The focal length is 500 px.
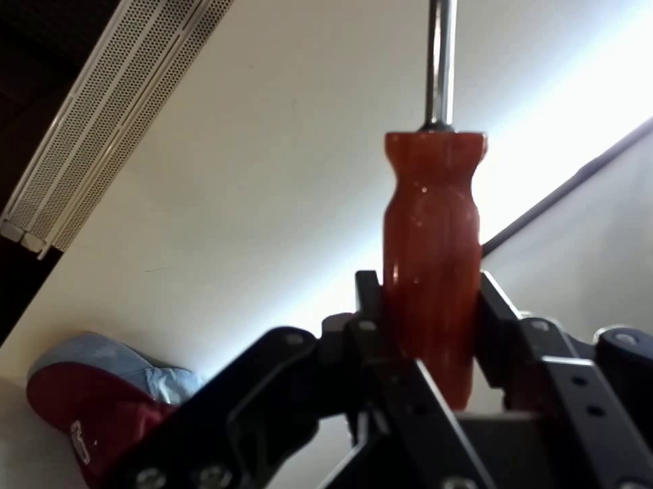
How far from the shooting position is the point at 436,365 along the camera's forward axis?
0.14m

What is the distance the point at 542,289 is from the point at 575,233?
64mm

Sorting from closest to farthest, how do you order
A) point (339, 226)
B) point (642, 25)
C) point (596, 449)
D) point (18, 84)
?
point (596, 449), point (642, 25), point (339, 226), point (18, 84)

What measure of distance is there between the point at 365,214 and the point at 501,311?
44.8cm

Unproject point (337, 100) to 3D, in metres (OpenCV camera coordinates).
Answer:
(0.011, -0.146, 0.503)

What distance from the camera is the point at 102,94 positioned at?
67.1 centimetres

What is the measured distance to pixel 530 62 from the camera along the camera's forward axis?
0.48 metres

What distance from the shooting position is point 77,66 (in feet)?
4.09

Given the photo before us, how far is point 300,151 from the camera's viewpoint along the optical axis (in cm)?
53.7

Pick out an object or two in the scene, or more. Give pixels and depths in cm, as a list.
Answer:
- red cap [96, 408]: 68.8 cm
- screwdriver [434, 210]: 13.6 cm
- windowsill [193, 203]: 57.9 cm

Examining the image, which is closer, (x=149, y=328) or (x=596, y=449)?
(x=596, y=449)

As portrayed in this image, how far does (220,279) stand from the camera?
64.4 cm

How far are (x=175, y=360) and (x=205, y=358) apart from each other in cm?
4.6

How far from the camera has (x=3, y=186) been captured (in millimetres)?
921

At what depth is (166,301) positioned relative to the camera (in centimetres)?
66.8

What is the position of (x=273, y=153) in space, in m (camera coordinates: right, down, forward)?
(-0.057, -0.098, 0.539)

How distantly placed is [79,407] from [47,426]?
15.6cm

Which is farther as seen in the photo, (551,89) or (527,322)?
(551,89)
